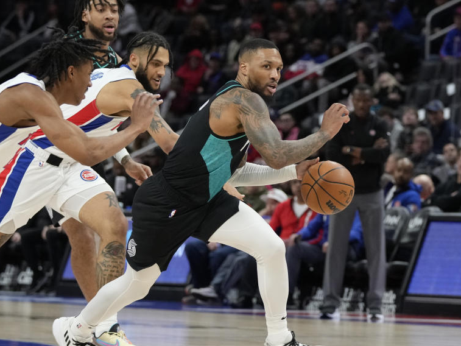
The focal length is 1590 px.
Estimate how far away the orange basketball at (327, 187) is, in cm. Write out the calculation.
Opposite edges: (327, 160), (327, 215)
Physical size ≈ 30.6 cm
Size in the image = 215 - 160 = 55 px
Distance from the camera = focal length * physical size / size in the image = 1590 * 30.6 / 55 = 884.6 cm
